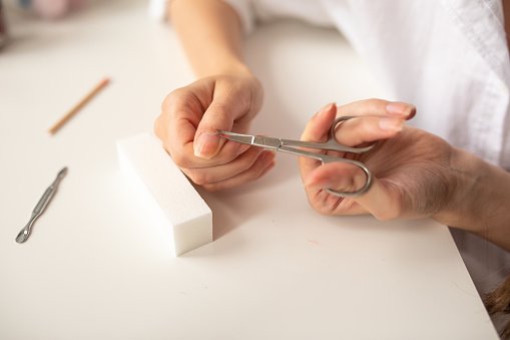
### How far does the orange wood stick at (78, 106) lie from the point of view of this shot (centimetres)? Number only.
52.5

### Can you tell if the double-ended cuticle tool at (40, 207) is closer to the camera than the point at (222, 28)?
yes

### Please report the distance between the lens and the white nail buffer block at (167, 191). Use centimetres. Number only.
44.0

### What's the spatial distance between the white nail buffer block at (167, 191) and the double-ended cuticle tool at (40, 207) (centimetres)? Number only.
7.9

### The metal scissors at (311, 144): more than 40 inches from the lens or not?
no

